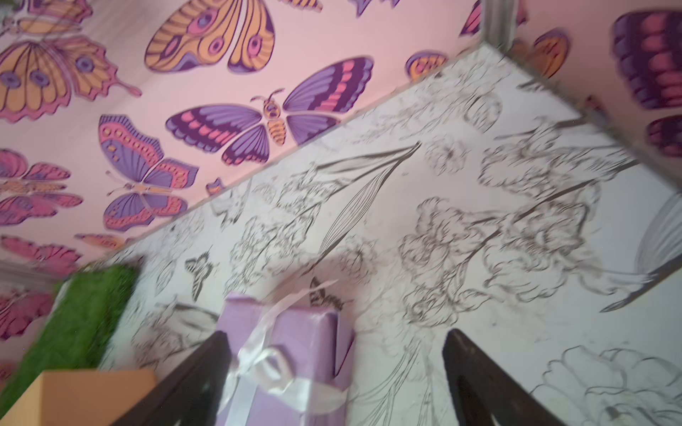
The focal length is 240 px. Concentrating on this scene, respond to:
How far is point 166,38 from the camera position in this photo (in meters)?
0.346

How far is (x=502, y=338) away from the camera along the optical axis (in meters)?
0.215

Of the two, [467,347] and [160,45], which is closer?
[467,347]

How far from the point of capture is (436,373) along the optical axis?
22.4 centimetres

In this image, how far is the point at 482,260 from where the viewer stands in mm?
250

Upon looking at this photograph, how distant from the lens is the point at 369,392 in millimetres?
240

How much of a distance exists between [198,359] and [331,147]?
39.1 centimetres

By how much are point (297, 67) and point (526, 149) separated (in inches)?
13.60

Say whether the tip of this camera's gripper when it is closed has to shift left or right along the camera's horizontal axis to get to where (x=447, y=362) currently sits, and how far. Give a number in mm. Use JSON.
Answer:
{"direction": "right", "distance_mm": 44}

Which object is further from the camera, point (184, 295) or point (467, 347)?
point (184, 295)

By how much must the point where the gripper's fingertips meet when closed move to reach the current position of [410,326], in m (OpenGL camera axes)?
(0.078, -0.065, -0.155)

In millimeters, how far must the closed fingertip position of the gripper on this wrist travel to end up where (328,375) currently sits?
140

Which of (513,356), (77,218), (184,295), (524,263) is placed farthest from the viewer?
(77,218)

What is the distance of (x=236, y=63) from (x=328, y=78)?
149 mm

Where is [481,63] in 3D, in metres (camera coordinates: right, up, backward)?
(0.230, 0.212, -0.373)

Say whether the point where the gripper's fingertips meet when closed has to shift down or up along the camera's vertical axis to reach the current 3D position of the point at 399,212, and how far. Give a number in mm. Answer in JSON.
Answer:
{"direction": "up", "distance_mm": 46}

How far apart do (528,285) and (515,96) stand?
0.776ft

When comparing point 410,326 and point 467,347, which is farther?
point 410,326

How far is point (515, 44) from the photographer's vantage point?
371 mm

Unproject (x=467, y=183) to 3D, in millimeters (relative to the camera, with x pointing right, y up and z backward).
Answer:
(163, 29, -293)

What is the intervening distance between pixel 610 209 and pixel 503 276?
0.111 m

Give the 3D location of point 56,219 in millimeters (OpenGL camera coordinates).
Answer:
(-632, -24, -543)

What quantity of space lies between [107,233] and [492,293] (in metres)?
0.816

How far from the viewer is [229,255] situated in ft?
1.387

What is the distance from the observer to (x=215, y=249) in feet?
1.472

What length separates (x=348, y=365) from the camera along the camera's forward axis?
24.8 centimetres

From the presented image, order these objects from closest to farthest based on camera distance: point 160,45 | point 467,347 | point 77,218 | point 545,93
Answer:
point 467,347, point 545,93, point 160,45, point 77,218
